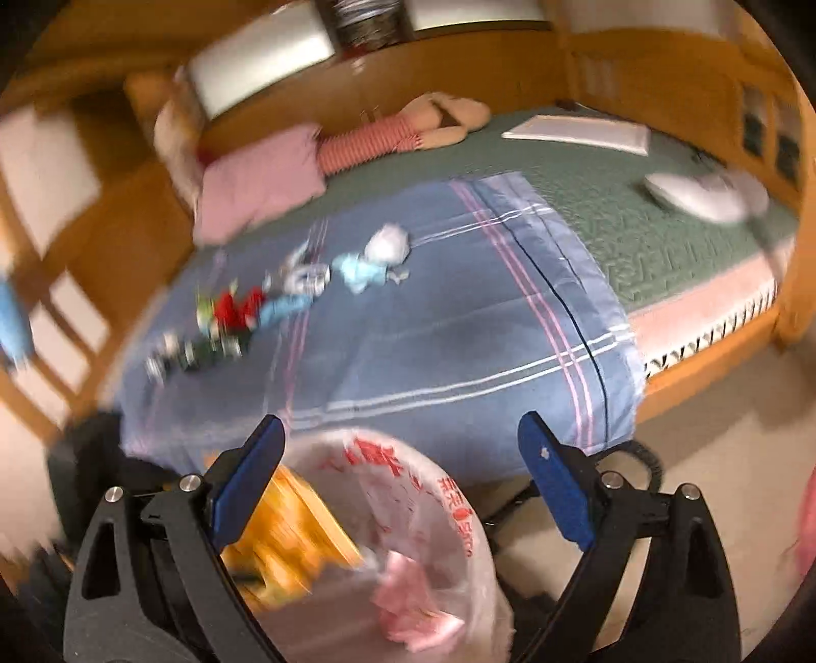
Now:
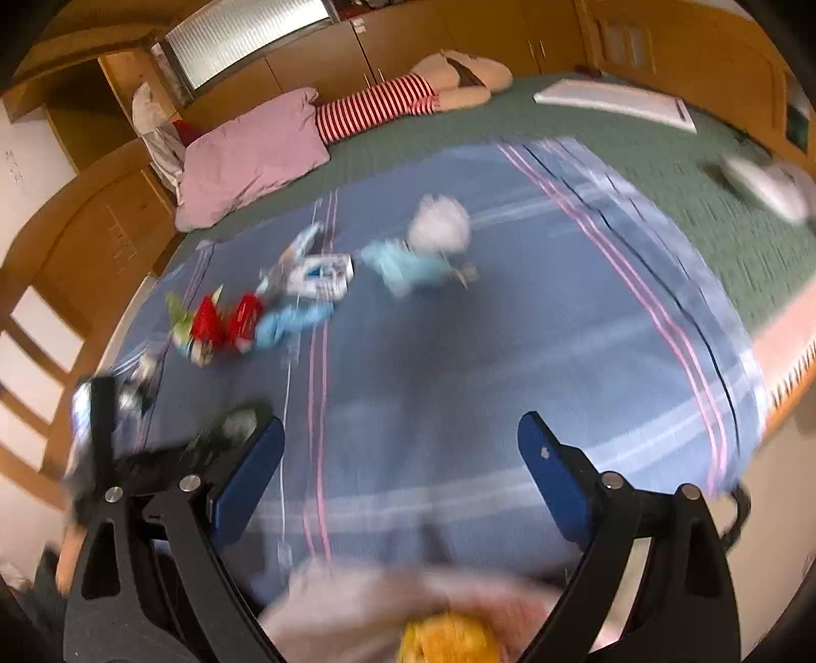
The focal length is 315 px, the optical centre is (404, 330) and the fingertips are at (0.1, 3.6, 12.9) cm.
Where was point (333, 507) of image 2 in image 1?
[296, 413]
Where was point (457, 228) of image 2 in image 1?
[396, 246]
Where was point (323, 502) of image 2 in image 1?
[290, 412]
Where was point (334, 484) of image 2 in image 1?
[298, 402]
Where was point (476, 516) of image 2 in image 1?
[383, 417]
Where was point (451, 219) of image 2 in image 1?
[392, 240]
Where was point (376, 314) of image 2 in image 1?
[338, 303]
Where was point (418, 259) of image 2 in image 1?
[368, 267]
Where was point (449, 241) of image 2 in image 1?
[389, 255]
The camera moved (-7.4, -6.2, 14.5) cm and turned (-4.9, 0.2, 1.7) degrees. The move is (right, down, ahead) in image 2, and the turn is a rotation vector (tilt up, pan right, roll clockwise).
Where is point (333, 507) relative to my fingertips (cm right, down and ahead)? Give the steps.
Match in image 1: (296, 413)
Lens distortion: too large to triangulate
Depth by eye ≈ 21.4 cm
Right of the camera ≈ -5.6 cm
Down from the camera ≈ 13.8 cm
Offset = (right, down, depth) − fingertips = (-5.6, 13.8, 21.4) − (0.1, 3.6, 12.9) = (-5.7, 10.2, 8.5) cm
Would the fingertips close on that exact spot? no
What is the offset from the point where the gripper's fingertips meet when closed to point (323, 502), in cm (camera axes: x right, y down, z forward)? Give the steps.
Match in image 1: (290, 412)
Lens distortion: too large to triangulate
Depth by eye ≈ 21.8 cm
Right of the camera ≈ -6.5 cm
Down from the camera ≈ 13.7 cm
Offset = (right, down, depth) − fingertips = (-6.5, 13.7, 21.8) − (0.1, 3.6, 12.9) = (-6.6, 10.1, 8.9) cm
Would the fingertips close on that exact spot? no
